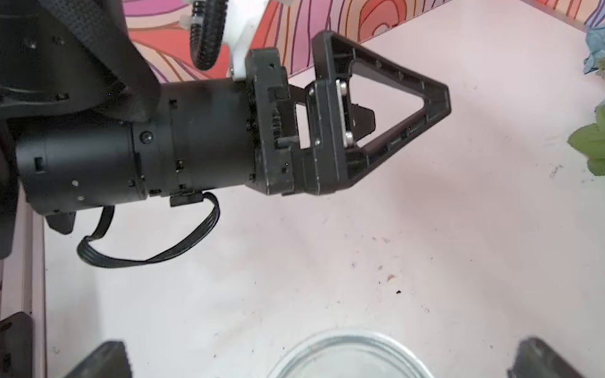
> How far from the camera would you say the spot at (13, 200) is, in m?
Somewhere near 0.196 meters.
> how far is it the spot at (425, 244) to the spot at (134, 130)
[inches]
Roughly 11.2 inches in a straight line.
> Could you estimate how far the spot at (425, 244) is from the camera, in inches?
Around 15.3 inches.
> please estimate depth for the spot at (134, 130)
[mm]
Looks like 195 millimeters.
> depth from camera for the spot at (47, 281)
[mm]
Roughly 448 millimeters.
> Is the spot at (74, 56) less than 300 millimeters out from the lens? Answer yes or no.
yes
